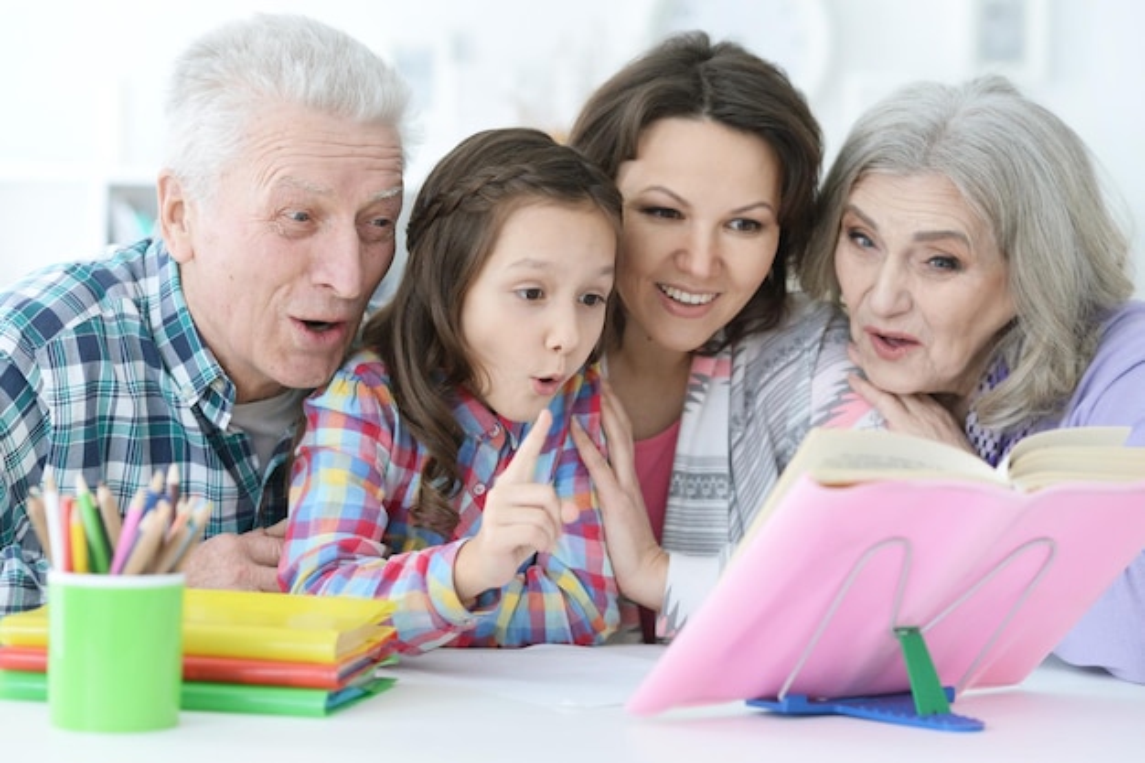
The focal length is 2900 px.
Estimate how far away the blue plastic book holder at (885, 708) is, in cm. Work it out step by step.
Opposite edges: (747, 700), (984, 724)
Physical size: about 14.0 cm
Apparent size = sqrt((984 - 747)^2 + (724 - 700)^2) = 238 px
Distance = focal length * physical size / apparent size = 2900 * 14.0 / 238 = 170.6 cm
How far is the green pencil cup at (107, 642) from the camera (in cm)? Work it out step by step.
Opposite edges: (115, 575), (115, 732)
Physical size: about 8.8 cm
Apparent size = 732 - 575 = 157 px
Distance = focal length * physical size / apparent size = 2900 * 8.8 / 157 = 162.5 cm
